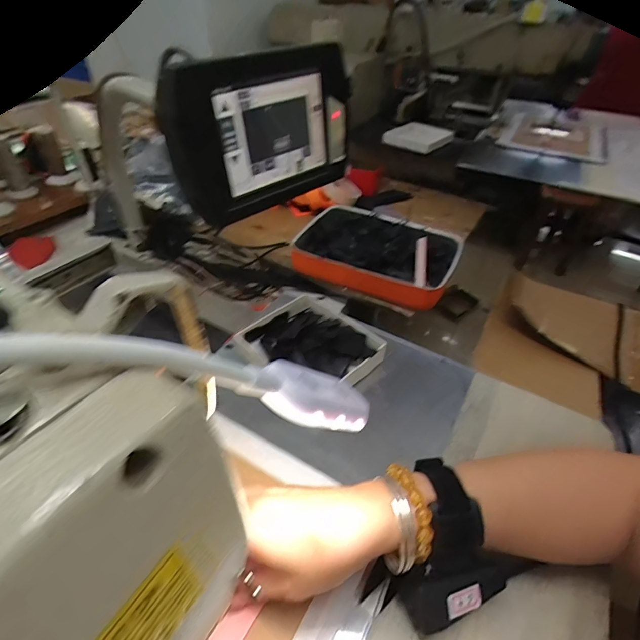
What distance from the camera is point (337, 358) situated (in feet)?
1.487

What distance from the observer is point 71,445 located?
0.098 meters

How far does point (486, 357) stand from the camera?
2.783 ft

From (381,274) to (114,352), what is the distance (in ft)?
1.770

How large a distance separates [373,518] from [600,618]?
195 millimetres

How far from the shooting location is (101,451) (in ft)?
0.322

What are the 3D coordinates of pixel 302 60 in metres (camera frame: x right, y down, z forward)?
(-0.015, -0.226, 0.352)

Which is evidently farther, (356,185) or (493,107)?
(493,107)

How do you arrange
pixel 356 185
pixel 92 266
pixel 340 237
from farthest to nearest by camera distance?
pixel 356 185
pixel 340 237
pixel 92 266

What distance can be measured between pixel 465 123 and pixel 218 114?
1.025 metres

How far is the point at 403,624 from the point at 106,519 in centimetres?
27.1

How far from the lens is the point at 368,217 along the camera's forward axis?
0.784 meters

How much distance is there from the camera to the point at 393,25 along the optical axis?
1092 millimetres

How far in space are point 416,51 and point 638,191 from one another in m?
0.664

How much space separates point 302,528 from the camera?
257 millimetres

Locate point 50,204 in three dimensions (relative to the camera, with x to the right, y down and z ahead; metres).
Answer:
(-0.609, -0.261, 0.912)

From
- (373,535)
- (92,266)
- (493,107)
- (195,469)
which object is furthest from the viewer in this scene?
(493,107)

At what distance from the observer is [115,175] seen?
723 millimetres

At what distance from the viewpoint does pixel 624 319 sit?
2.660ft

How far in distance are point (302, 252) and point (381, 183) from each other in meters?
0.412

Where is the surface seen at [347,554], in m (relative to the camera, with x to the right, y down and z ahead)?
(0.017, 0.144, 0.248)

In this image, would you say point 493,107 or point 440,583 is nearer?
point 440,583

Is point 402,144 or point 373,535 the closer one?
point 373,535
